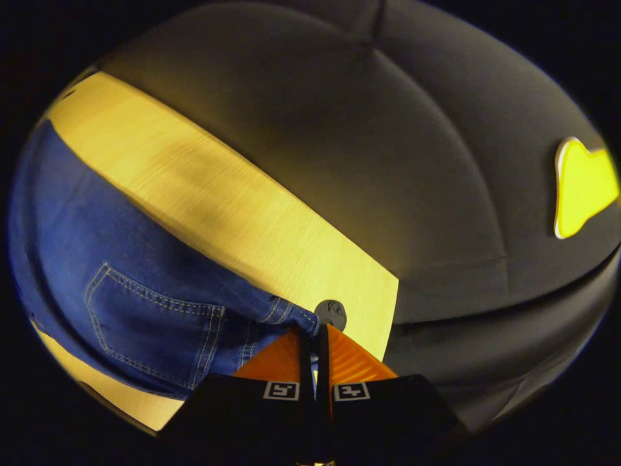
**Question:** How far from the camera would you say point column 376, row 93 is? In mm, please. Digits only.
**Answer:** 109

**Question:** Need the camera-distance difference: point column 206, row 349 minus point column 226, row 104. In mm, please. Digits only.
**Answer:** -23

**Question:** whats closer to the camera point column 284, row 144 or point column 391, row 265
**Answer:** point column 284, row 144

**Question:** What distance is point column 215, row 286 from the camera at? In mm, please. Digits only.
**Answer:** 173

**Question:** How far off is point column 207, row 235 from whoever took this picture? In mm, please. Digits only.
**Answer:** 201

